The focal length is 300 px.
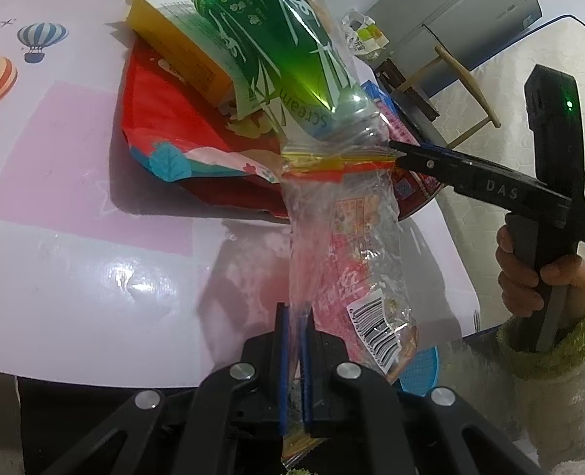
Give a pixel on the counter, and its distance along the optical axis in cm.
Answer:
(43, 215), 8.7 cm

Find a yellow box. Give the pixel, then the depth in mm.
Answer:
(176, 39), 158 mm

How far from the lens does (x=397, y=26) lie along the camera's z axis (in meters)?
1.454

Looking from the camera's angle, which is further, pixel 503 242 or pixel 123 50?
pixel 503 242

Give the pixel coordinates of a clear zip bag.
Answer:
(340,230)

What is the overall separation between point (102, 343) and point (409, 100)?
130.7cm

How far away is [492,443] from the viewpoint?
4.2cm

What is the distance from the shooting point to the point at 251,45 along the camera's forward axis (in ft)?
0.487

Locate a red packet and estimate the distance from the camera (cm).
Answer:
[171, 132], 14.0 cm

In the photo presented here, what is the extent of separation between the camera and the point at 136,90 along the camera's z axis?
0.140 m

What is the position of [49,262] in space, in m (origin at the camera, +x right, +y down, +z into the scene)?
(-0.088, 0.009, 0.083)

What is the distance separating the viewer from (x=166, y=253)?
118mm

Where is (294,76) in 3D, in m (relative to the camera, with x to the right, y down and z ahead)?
(0.002, -0.090, 0.150)

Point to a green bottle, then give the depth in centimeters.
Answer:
[274,54], 14.7 centimeters

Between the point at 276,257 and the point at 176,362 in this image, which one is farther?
the point at 276,257

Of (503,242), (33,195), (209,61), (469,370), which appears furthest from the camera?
(469,370)

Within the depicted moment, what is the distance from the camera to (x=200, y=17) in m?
0.168

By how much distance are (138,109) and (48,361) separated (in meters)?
0.126

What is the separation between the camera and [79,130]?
0.112 metres

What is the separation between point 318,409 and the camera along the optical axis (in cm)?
6.6

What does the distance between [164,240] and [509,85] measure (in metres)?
1.956

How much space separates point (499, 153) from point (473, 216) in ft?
1.278
